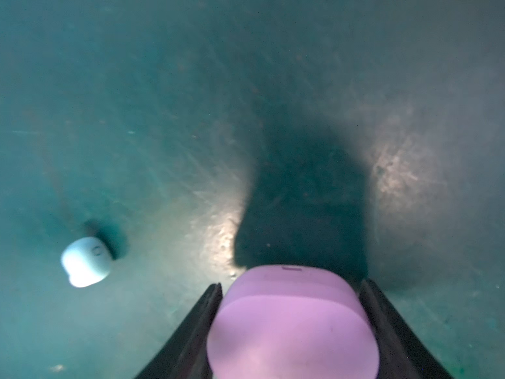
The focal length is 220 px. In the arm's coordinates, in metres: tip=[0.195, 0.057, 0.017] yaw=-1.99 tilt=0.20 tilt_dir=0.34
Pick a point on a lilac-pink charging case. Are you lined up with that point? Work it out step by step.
Lilac-pink charging case: at (293, 327)
Where the gripper would land: (293, 298)
Gap right in the picture ≈ 0.001 m
Gap up in the picture ≈ 0.007 m (as if seen from straight overhead; perspective puts the point's pixel below the landing spot)
Picture right, in the arm's axes = (cos(yaw), sin(yaw)) = (cos(-1.99), sin(-1.99)) = (-0.407, -0.913)
Picture up, in the arm's axes = (-sin(yaw), cos(yaw)) = (0.913, -0.407)
Move = gap right * picture right + gap up * picture up = 0.001 * (-0.407, -0.913) + 0.007 * (0.913, -0.407) = (0.006, -0.004) m
Goal = tip + move = (0.195, 0.057) + (0.006, -0.004) = (0.201, 0.053) m
Length of the move = sqrt(0.006^2 + (-0.004)^2) = 0.007 m
Lined up (within 0.02 m)? 0.007 < 0.02, so yes
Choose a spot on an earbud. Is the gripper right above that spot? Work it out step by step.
Earbud: at (86, 261)
Where the gripper would land: (293, 298)
Gap right in the picture ≈ -0.099 m
Gap up in the picture ≈ 0.008 m
Picture right, in the arm's axes = (cos(yaw), sin(yaw)) = (cos(-1.99), sin(-1.99)) = (-0.407, -0.913)
Picture up, in the arm's axes = (-sin(yaw), cos(yaw)) = (0.913, -0.407)
Move = gap right * picture right + gap up * picture up = -0.099 * (-0.407, -0.913) + 0.008 * (0.913, -0.407) = (0.048, 0.087) m
Goal = tip + move = (0.195, 0.057) + (0.048, 0.087) = (0.243, 0.144) m
Length of the move = sqrt(0.048^2 + 0.087^2) = 0.099 m
Lined up (within 0.02 m)? 0.099 >= 0.02, so no
